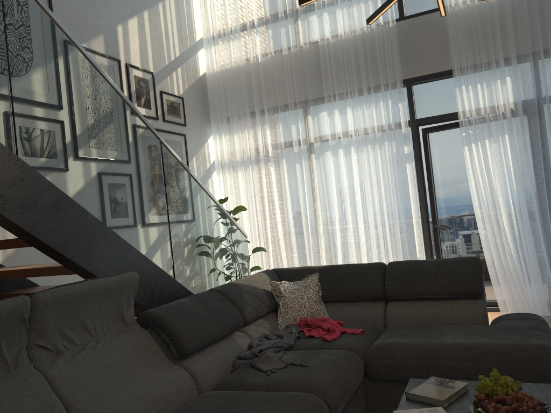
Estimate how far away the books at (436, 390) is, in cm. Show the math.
Endpoints: (405, 394), (468, 384)
Real size: about 27.7 cm
Apparent size = sqrt((468 - 405)^2 + (394 - 384)^2) = 64 px
Focal length: about 480 px
Depth = focal length * real size / apparent size = 480 * 27.7 / 64 = 207.8 cm
